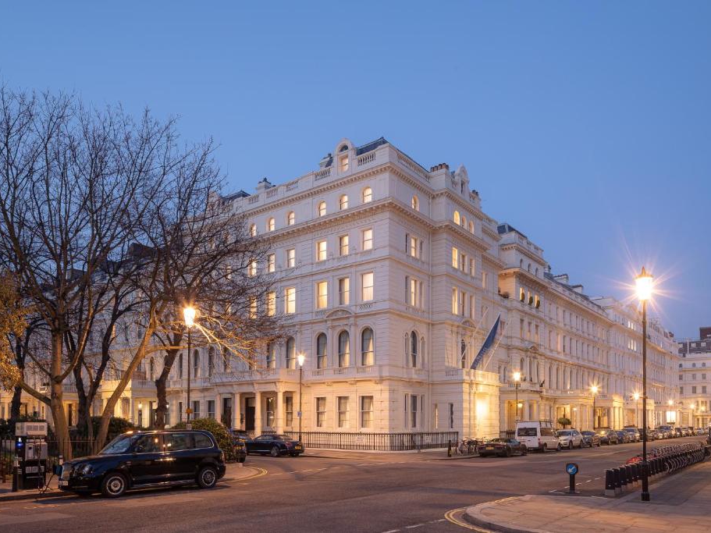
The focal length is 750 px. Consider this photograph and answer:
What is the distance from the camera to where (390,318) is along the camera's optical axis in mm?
50025

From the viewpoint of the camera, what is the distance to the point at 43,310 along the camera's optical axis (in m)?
27.1

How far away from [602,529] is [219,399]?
47.0m

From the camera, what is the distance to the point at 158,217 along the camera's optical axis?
28020 millimetres

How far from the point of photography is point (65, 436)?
26089 millimetres

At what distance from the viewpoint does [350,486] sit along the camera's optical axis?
76.8 ft

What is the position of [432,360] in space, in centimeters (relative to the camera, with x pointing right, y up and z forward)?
(564, -684, 5461)

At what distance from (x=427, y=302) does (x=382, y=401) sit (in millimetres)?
9059

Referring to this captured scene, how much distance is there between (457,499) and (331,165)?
39.4 meters

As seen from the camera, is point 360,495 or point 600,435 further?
point 600,435

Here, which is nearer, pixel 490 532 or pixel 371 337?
pixel 490 532

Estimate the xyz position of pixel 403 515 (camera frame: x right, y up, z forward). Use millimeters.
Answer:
(1094, -5624, 16903)

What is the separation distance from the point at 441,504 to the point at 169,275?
14670 mm

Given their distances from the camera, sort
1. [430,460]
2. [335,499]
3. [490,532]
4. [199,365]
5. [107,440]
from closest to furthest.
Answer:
1. [490,532]
2. [335,499]
3. [107,440]
4. [430,460]
5. [199,365]

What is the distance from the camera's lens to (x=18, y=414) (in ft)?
150

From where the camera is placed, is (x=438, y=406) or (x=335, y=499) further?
(x=438, y=406)

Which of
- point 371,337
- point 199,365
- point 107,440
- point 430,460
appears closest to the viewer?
point 107,440

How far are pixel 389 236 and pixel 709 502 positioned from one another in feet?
108

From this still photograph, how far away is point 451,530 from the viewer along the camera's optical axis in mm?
14917

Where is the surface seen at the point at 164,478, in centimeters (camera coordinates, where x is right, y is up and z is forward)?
(-563, -626, 2208)

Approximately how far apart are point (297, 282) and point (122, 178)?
29.2 meters

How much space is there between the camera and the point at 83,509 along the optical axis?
18.3m

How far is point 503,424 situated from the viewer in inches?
2575
